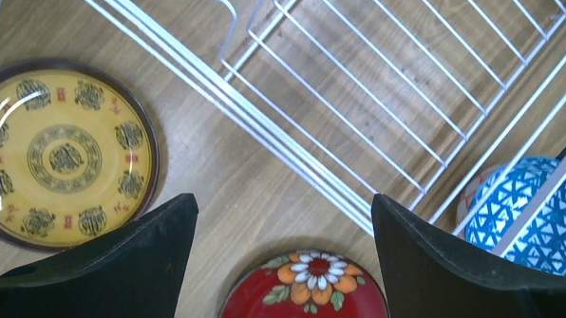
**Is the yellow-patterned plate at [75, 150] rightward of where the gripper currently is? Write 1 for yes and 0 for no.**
0

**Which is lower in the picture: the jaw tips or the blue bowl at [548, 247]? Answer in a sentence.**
In the picture, the blue bowl at [548, 247] appears lower than the jaw tips.

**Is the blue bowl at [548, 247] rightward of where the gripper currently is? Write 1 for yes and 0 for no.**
1

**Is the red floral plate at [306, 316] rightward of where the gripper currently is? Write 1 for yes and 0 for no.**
1

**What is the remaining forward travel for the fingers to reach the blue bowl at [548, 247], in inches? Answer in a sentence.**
For the fingertips to be even with the blue bowl at [548, 247], the arm must advance 3 in.

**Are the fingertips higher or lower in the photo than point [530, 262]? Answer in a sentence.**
The fingertips are higher in the photo.

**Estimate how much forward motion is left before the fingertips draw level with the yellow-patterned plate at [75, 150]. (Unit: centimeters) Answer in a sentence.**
For the fingertips to be even with the yellow-patterned plate at [75, 150], the arm must advance 11 cm.

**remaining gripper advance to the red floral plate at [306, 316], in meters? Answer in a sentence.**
Depth-wise, along the approach, the red floral plate at [306, 316] lies in front of the fingers by 0.02 m.

